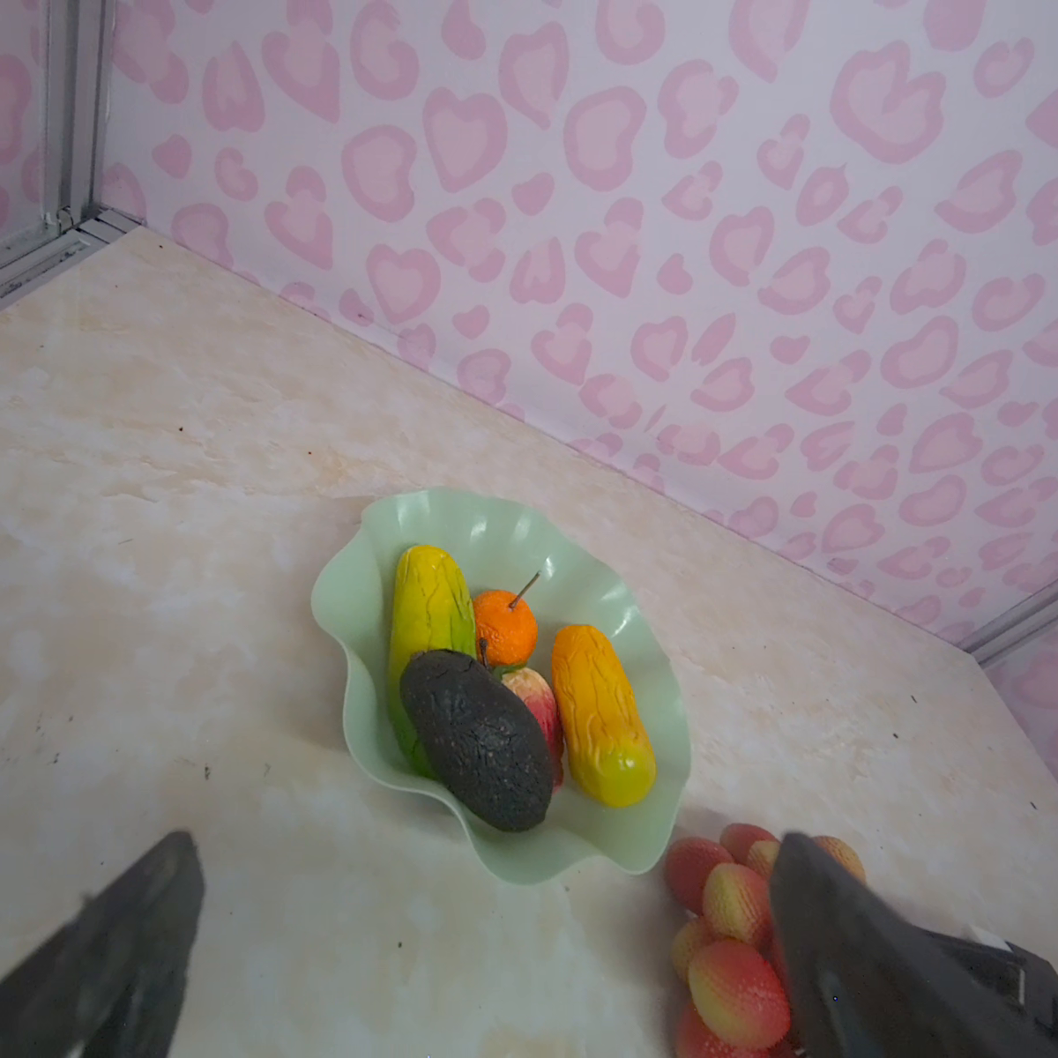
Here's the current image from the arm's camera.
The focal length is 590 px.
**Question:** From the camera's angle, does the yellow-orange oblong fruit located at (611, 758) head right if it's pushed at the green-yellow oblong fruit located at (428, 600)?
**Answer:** no

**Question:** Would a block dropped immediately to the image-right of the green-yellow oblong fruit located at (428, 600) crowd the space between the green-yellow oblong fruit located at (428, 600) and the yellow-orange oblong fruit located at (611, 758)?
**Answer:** yes

